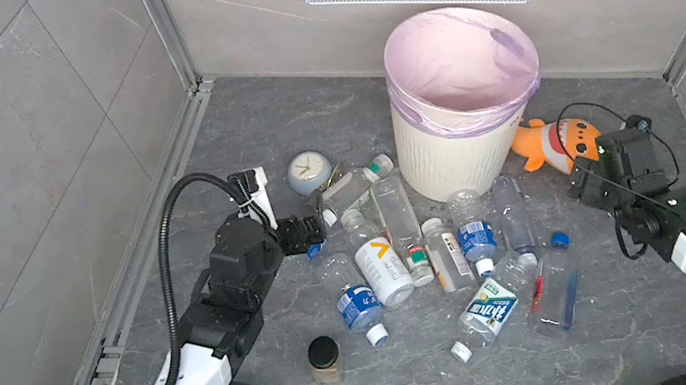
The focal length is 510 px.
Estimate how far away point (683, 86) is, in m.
1.252
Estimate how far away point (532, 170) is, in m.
1.045
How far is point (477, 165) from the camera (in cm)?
90.0
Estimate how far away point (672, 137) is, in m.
1.122
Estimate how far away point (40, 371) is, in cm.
77.6
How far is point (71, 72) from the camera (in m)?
0.842
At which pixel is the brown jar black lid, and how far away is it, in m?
(322, 352), 0.738 m
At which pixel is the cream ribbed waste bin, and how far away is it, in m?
(432, 163), 0.900 m
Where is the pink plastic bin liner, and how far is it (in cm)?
(452, 73), 102.9 cm
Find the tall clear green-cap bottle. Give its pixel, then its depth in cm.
(390, 197), 101.4 cm
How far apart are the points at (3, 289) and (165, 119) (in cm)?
53.6
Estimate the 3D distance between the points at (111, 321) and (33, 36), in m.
0.516
